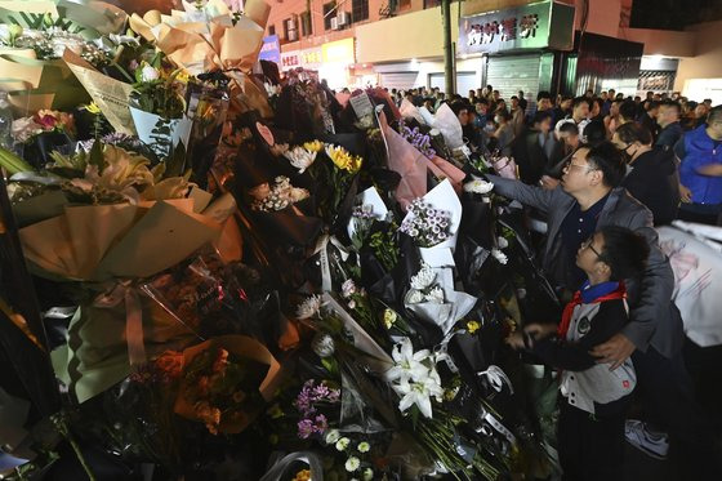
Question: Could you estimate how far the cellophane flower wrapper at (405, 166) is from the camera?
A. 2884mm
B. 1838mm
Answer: B.

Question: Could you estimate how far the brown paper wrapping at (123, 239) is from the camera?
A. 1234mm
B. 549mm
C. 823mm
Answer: A.

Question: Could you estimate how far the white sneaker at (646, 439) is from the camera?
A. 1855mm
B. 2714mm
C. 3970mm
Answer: B.

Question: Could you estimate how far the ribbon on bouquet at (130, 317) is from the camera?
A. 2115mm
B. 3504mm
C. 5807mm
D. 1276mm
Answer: D.

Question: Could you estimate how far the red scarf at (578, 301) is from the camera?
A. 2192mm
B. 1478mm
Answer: A.

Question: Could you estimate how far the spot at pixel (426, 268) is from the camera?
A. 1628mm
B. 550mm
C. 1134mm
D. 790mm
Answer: A.

